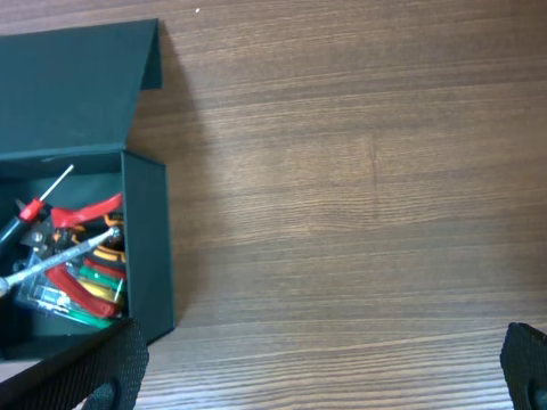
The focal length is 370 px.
How much does the wrist need to advance for the fingertips to be even with the lid at 52,81? Reply in plain English. -> Projected onto the approach axis, the distance from the fingertips to the lid at 52,81 comes to 315 millimetres.
Which way must you shift to be aligned with the lid at 52,81: left or right? Reply in plain English. -> To line up with the lid at 52,81, the gripper must shift left.
If the gripper moves 340 millimetres in the direction it points, is it still short of the screwdriver at 0,244, or not? True or false? -> false
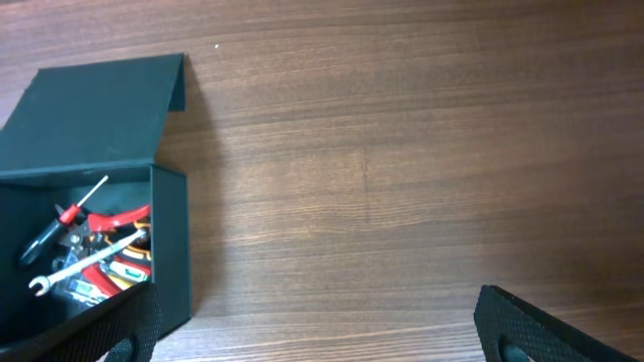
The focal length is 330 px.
How much does the wrist need to advance for the fingertips to be even with the lid at 86,124? Reply in plain English. -> Projected onto the approach axis, the distance from the fingertips to the lid at 86,124 comes to 293 millimetres.
Which way must you shift to be aligned with the screwdriver at 36,247: left or right? Reply in plain English. -> To line up with the screwdriver at 36,247, the gripper must shift left.
If the gripper moves 300 millimetres in the direction it points, is it still short of the screwdriver at 36,247, or not? True or false? -> false
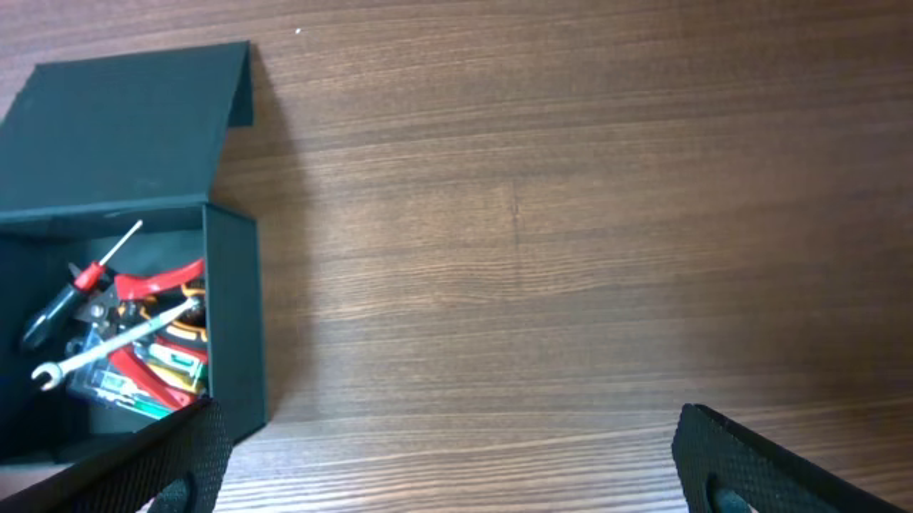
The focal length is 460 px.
How much does the wrist need to advance for the fingertips to be even with the lid at 119,120? Reply in plain English. -> Projected onto the approach axis, the distance from the fingertips to the lid at 119,120 comes to 315 millimetres.
Which way must you shift to be aligned with the screwdriver at 52,315: left or right? Reply in plain English. -> To line up with the screwdriver at 52,315, the gripper must shift left.
If the gripper moves 500 millimetres in the direction it points, is it still short of the screwdriver at 52,315, or not? True or false? -> false
